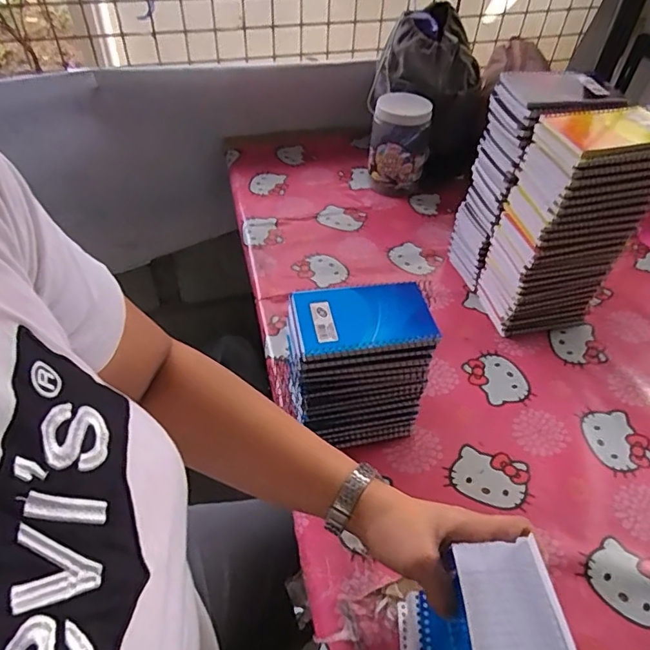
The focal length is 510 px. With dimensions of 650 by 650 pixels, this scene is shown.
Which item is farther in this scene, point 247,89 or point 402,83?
point 247,89

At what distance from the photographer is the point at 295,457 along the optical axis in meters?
0.399

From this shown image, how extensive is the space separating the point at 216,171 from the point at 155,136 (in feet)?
0.450

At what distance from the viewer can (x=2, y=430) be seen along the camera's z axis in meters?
0.215

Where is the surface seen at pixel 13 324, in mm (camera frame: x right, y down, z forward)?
(-148, 0, 242)

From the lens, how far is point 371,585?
0.490m

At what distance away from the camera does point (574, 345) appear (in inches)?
27.79

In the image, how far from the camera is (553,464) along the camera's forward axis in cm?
58.5

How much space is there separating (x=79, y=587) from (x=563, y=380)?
23.96 inches

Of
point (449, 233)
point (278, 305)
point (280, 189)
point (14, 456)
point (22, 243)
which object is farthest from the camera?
point (280, 189)

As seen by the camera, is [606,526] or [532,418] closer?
[606,526]

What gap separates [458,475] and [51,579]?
45.0cm

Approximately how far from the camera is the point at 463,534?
1.198 ft

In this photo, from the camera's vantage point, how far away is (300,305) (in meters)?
0.507

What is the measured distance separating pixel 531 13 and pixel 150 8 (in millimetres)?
781

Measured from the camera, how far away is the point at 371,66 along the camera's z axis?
1.025 meters

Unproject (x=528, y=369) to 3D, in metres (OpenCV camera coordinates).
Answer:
(0.270, 0.059, 0.677)

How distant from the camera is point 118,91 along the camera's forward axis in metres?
0.959

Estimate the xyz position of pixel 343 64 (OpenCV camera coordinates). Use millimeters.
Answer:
(37, -529, 1034)

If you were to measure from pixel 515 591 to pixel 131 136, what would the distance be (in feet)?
3.297

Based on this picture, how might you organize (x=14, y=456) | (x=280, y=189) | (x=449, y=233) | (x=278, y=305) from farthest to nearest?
(x=280, y=189), (x=449, y=233), (x=278, y=305), (x=14, y=456)

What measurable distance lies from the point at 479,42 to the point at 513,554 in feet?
3.550

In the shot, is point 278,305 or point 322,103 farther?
point 322,103
